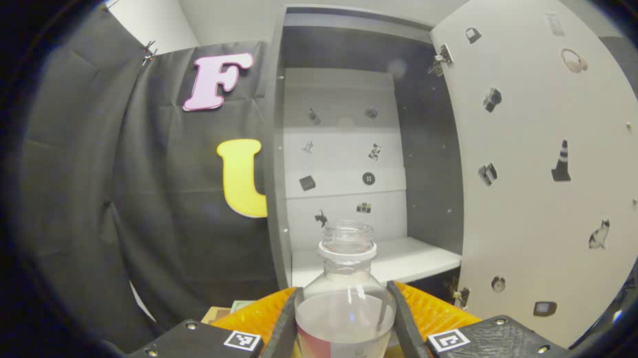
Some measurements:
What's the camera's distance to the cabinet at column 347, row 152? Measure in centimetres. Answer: roughly 65.1 centimetres
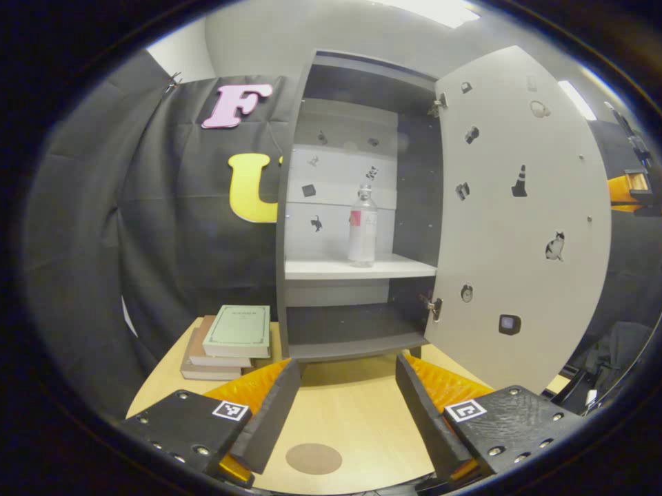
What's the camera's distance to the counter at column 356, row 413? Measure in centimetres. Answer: roughly 36.8 centimetres
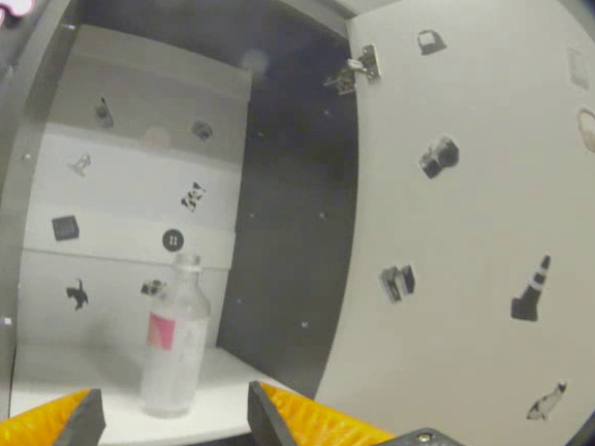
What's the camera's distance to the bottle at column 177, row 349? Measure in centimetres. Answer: roughly 29.1 centimetres
